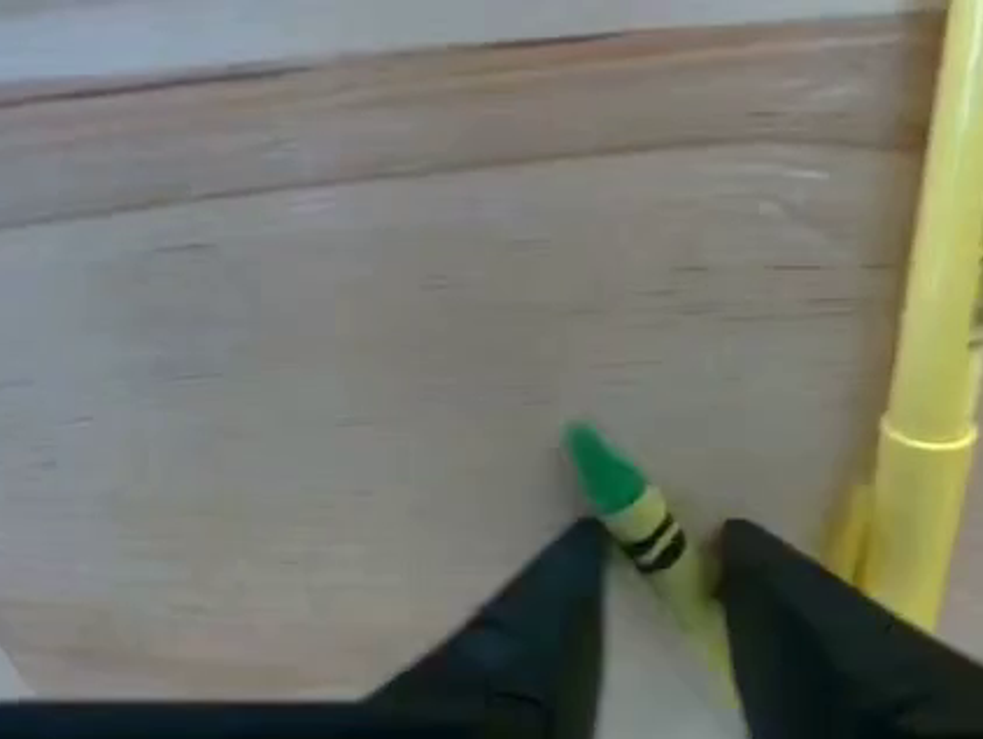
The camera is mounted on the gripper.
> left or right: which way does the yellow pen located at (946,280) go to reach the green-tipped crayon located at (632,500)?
left
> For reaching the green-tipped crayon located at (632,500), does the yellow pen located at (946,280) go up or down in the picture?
down
